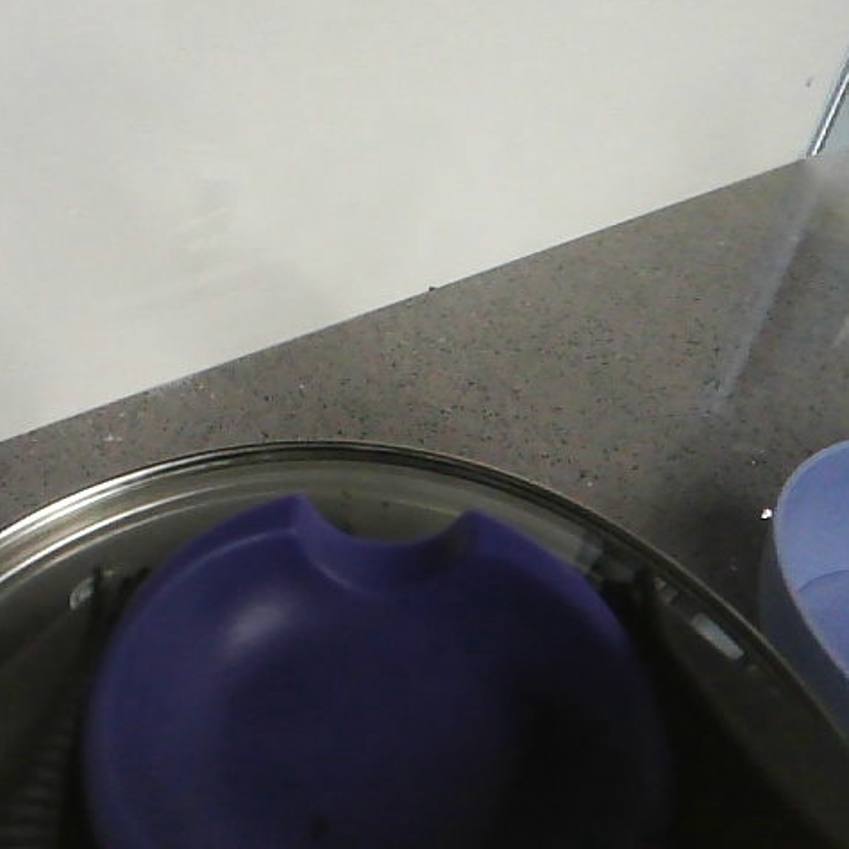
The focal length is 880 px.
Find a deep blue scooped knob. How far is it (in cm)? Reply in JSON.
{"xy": [311, 687], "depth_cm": 9.7}
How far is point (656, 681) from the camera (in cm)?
9.2
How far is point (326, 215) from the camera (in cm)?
43.0
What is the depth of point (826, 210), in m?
0.63
